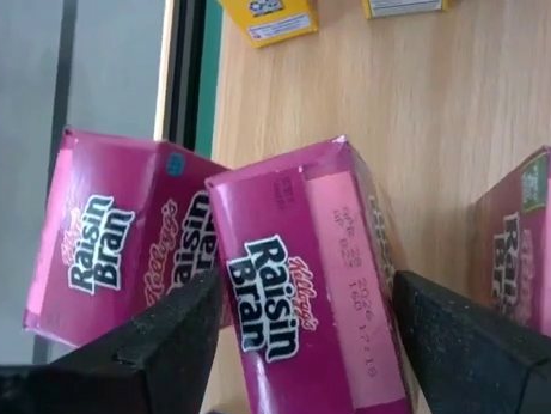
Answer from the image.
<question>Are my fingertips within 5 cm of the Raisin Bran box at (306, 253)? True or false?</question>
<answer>true</answer>
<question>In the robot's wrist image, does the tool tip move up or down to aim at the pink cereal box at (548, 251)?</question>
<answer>Up in the wrist-cam view.</answer>
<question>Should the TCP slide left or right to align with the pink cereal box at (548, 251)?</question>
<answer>From what I can see, right.</answer>
